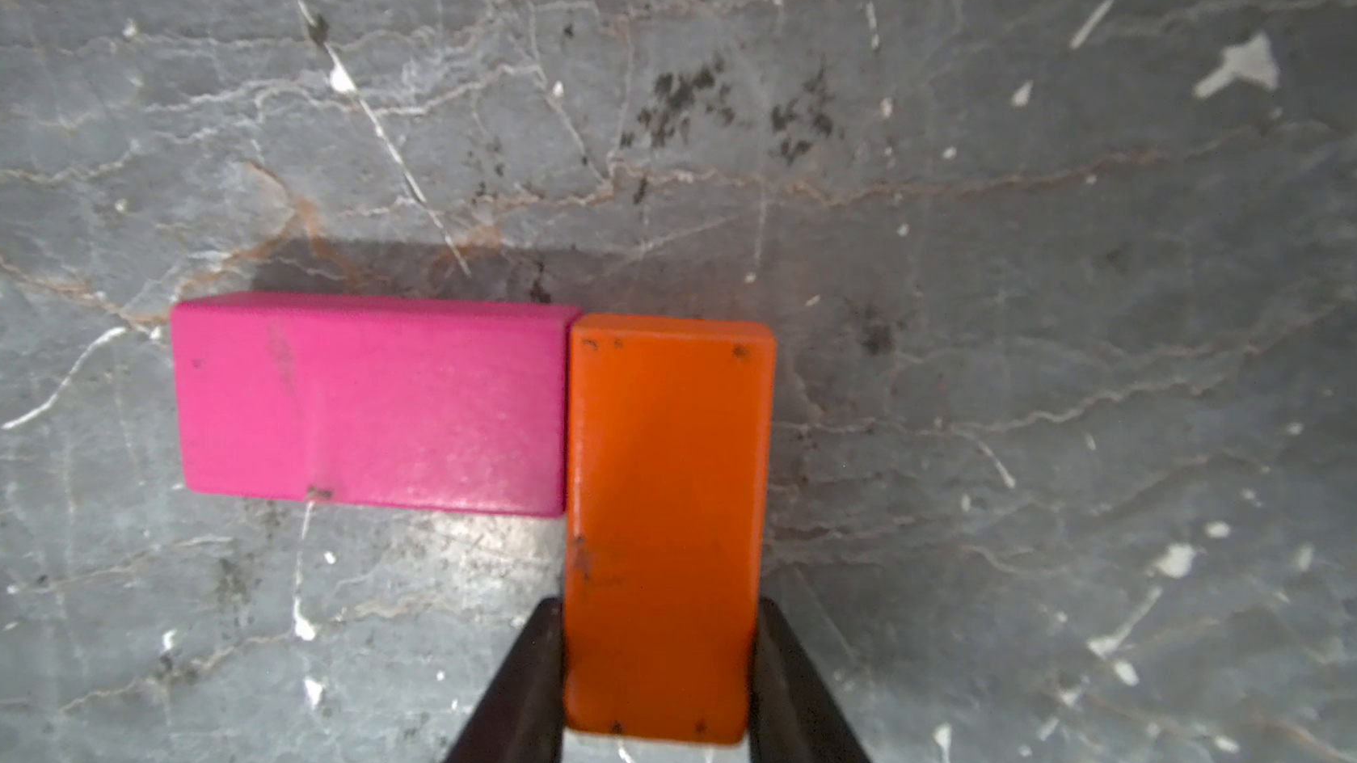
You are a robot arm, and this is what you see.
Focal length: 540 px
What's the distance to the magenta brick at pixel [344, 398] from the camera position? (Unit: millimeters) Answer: ~80 millimeters
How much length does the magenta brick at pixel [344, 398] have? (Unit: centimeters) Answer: ~6.0 centimeters
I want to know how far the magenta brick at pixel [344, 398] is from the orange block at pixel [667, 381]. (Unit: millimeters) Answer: ~48 millimeters
